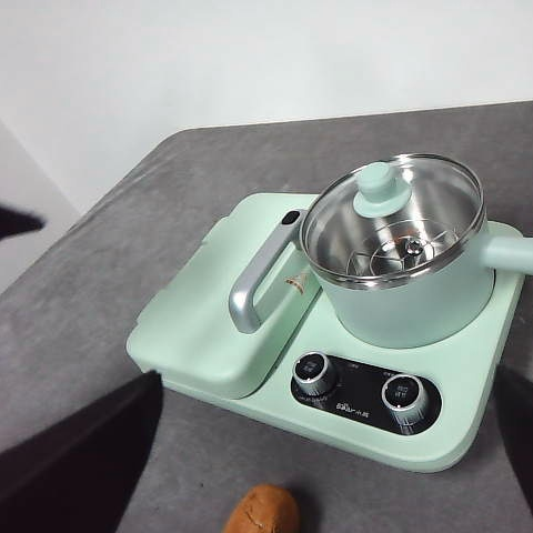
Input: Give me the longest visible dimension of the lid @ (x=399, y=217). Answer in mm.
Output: 153
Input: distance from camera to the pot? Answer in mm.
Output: 422
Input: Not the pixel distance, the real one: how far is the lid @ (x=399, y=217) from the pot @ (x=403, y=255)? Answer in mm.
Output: 33
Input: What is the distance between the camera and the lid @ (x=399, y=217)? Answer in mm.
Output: 416
